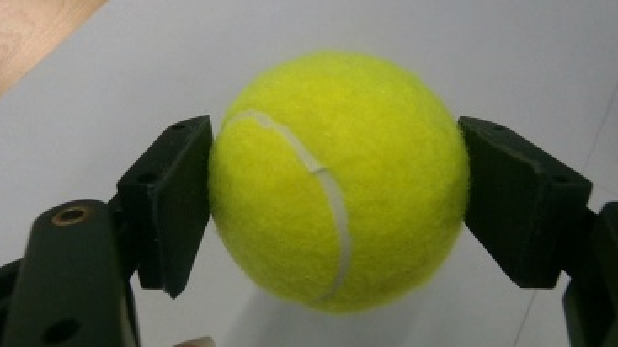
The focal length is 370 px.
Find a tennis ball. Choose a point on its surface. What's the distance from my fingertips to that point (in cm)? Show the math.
Where the fingertips would meet: at (325, 157), depth ≈ 10.8 cm
Tennis ball: at (337, 169), depth ≈ 8.0 cm
Ahead = object depth − fingertip depth = 8.0 − 10.8 = -2.8 cm
Right of the fingertips ≈ 0.1 cm
Down from the fingertips ≈ 0.4 cm
Total distance = √(ahead² + right² + down²) = √((-2.8)² + 0.1² + 0.4²) = 2.8 cm
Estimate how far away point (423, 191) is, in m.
0.08
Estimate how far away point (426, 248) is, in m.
0.09
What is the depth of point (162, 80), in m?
0.22
